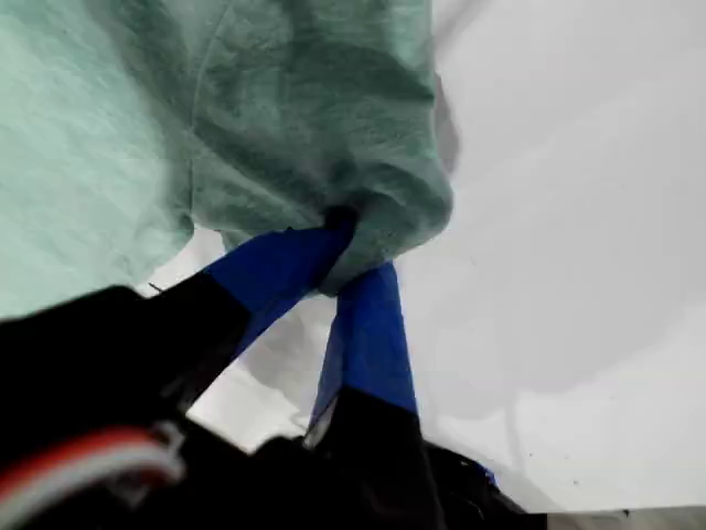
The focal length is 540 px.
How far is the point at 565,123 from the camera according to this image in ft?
0.388

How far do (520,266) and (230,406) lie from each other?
24.2 cm

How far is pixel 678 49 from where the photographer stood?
0.332ft

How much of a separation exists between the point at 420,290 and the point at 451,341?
27 millimetres

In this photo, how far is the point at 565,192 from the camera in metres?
0.132

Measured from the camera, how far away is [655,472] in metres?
0.196

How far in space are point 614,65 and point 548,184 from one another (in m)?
0.032

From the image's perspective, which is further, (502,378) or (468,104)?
(502,378)

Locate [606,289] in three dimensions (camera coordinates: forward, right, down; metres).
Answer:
(0.151, 0.071, 0.007)

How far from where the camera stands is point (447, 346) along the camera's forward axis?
0.193m

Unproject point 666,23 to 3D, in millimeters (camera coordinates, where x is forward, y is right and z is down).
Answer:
(98, 57, -44)

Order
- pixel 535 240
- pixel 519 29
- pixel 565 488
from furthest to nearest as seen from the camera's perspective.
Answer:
1. pixel 565 488
2. pixel 535 240
3. pixel 519 29

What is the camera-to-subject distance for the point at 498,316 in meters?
0.171

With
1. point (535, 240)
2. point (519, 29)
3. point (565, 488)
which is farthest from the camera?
point (565, 488)

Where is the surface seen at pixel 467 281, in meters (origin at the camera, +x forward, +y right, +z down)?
(0.164, 0.036, 0.005)

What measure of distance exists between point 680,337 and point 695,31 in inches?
3.55

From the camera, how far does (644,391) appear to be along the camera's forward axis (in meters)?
0.175

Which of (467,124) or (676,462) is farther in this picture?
(676,462)

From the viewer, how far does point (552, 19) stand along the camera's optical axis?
0.102 m

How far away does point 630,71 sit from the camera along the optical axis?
0.107 meters

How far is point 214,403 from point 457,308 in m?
0.218

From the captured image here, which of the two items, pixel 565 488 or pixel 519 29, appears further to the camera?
pixel 565 488
